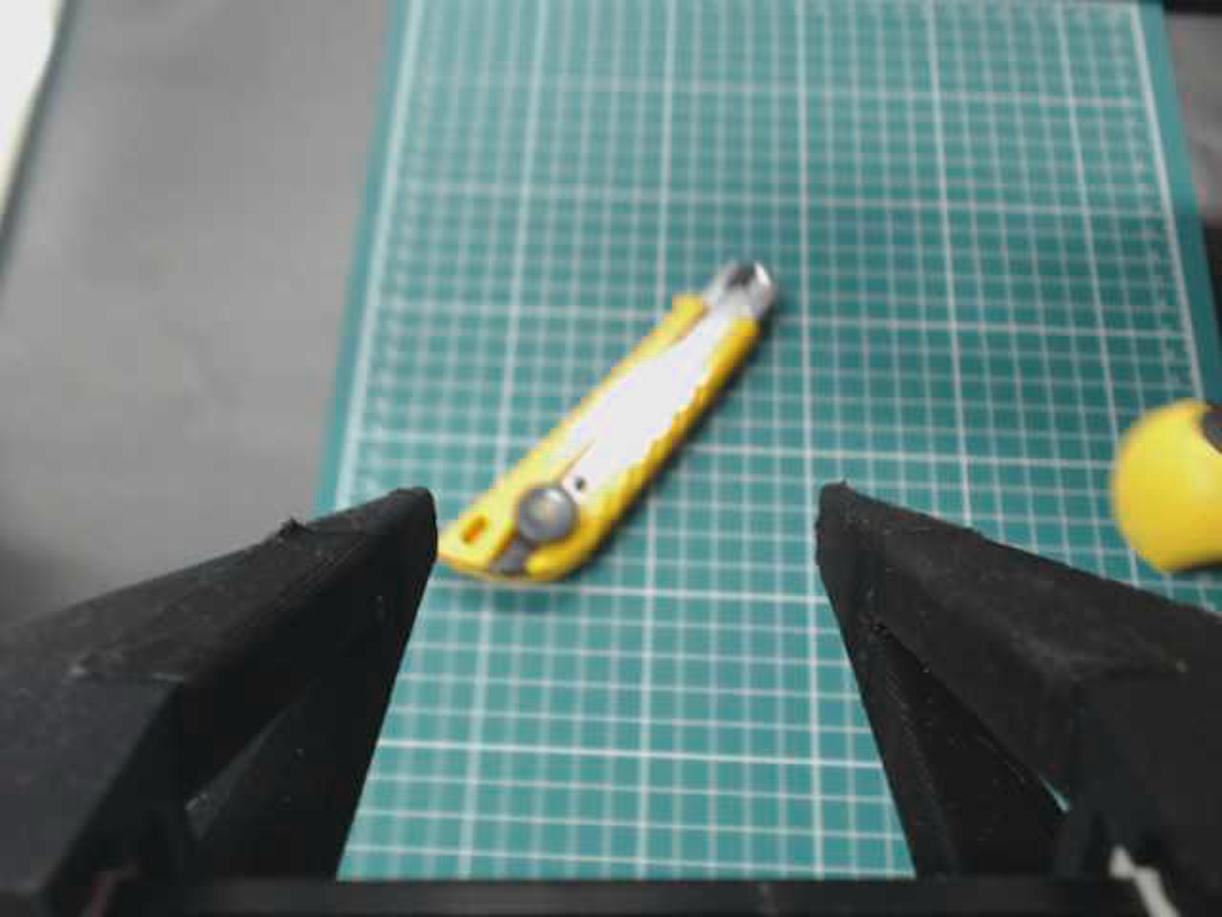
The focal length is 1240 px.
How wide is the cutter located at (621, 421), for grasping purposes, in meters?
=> About 0.032 m across.
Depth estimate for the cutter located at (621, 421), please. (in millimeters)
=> Close to 381 mm.
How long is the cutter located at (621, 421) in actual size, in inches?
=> I'd put the cutter located at (621, 421) at 5.3 in.
